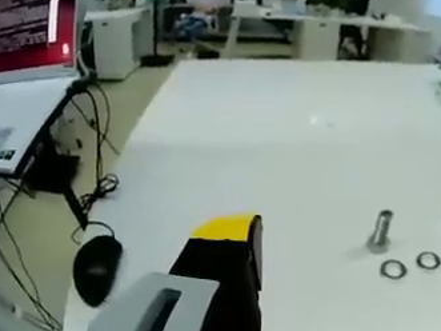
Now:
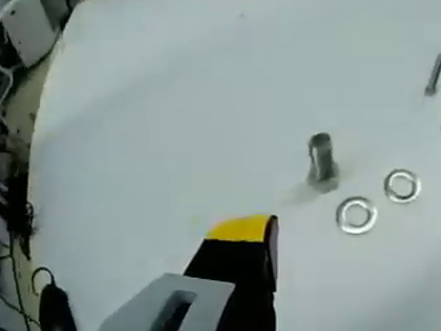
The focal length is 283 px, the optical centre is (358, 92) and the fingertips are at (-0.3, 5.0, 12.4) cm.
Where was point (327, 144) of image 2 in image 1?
[389, 218]
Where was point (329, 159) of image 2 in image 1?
[388, 227]
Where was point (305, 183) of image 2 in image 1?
[364, 244]
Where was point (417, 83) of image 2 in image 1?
out of view
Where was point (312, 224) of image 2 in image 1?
[361, 273]
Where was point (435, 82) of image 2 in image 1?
out of view
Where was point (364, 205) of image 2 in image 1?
[401, 266]
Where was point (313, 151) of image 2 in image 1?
[381, 219]
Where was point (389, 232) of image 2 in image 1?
[415, 287]
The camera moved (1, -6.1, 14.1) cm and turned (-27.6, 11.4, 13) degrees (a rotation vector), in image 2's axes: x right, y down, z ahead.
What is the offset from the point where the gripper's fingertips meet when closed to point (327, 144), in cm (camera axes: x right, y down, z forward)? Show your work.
Match in image 1: (389, 218)
Lens distortion: too large to triangulate
Depth by eye ≈ 21.6 cm
Right of the camera = (x - centre x) × depth / focal length = (327 - 358) × 21.6 / 283 = -2.4 cm
Down from the camera = (y - centre y) × depth / focal length = (144 - 92) × 21.6 / 283 = 4.0 cm
From the fingertips = (right, down, depth) - fingertips = (-2.4, 4.0, 21.6) - (-0.3, 5.0, 12.4) = (-2.1, -1.0, 9.2) cm
Would closing now pinch that exact spot? no
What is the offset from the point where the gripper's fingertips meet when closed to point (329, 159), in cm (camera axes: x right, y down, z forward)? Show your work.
Match in image 1: (388, 227)
Lens distortion: too large to triangulate
Depth by eye ≈ 22.9 cm
Right of the camera = (x - centre x) × depth / focal length = (329 - 358) × 22.9 / 283 = -2.3 cm
Down from the camera = (y - centre y) × depth / focal length = (159 - 92) × 22.9 / 283 = 5.4 cm
From the fingertips = (right, down, depth) - fingertips = (-2.3, 5.4, 22.9) - (-0.3, 5.0, 12.4) = (-2.0, 0.4, 10.5) cm
Would closing now pinch that exact spot? no
